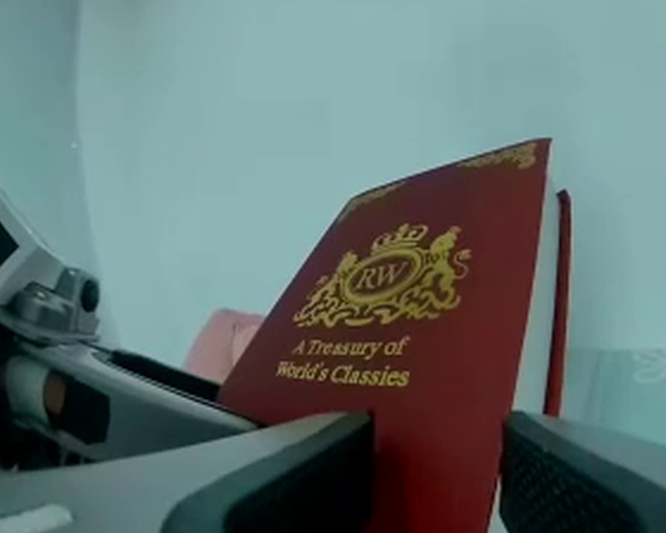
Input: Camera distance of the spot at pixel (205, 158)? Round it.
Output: 130 centimeters
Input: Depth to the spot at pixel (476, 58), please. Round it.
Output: 60 centimeters
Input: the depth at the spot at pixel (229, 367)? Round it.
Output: 96 centimeters
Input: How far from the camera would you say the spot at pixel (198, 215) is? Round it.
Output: 141 centimeters
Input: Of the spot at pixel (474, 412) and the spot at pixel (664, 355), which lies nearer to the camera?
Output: The spot at pixel (474, 412)
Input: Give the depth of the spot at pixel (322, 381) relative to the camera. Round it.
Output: 15 centimeters
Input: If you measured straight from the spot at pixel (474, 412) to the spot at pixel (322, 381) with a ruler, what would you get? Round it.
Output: 7 centimeters
